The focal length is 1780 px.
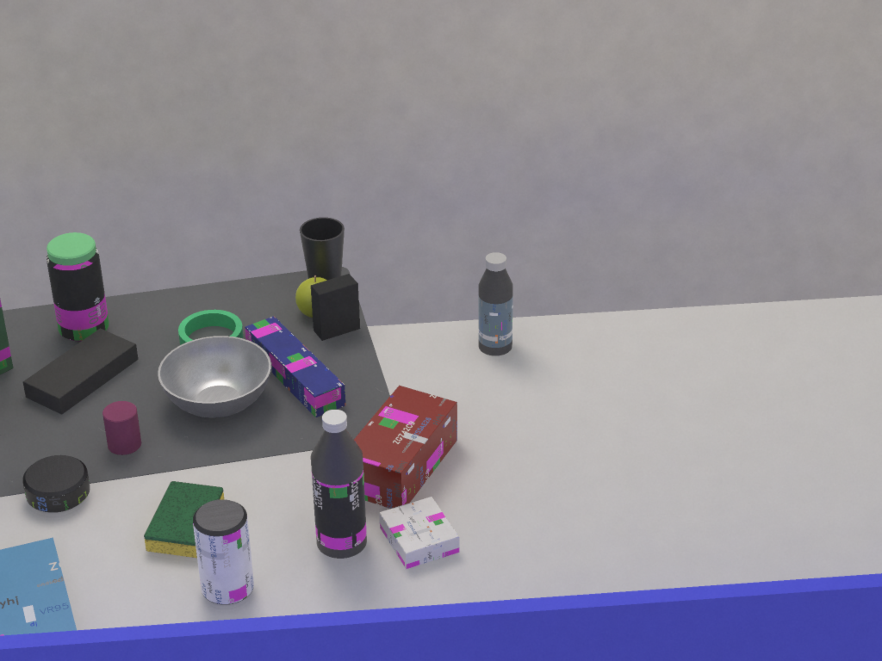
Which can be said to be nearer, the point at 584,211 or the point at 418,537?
the point at 418,537

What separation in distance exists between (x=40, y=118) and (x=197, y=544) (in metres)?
0.96

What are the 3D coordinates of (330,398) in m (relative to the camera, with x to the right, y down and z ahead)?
(-0.156, 0.096, 2.501)

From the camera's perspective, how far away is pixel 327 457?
2.19m

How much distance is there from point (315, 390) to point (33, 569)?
0.47 meters

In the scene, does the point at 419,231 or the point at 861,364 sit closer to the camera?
the point at 861,364

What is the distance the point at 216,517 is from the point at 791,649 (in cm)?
69.8

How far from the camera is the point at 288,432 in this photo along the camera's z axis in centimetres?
247.8

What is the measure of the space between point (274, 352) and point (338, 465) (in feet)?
1.38

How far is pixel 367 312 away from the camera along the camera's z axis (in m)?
3.11

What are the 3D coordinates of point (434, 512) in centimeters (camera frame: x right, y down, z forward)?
(-0.8, 23.5, 229.8)

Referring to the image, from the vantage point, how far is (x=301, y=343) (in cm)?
258.3

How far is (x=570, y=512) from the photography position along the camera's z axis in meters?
2.34

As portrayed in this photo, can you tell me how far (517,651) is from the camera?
1922 millimetres

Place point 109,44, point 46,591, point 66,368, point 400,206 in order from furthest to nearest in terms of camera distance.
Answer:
point 400,206, point 109,44, point 66,368, point 46,591

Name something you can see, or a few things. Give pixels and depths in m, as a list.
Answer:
- box (406,445): 2.346 m
- jar (77,286): 2.597 m

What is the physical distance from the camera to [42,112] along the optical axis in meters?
2.83

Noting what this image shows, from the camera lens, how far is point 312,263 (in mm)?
2720
